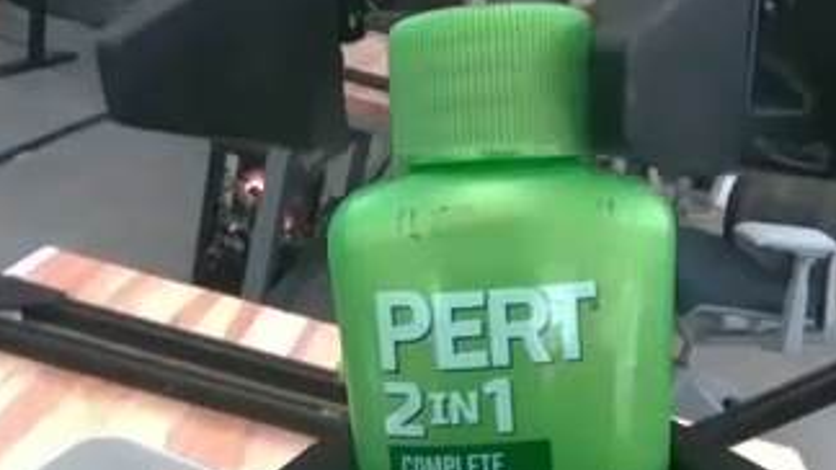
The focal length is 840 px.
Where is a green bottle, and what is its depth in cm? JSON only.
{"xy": [501, 251], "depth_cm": 8.0}
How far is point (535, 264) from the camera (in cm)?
8.0
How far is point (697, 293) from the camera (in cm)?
214.4
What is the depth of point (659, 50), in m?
0.09
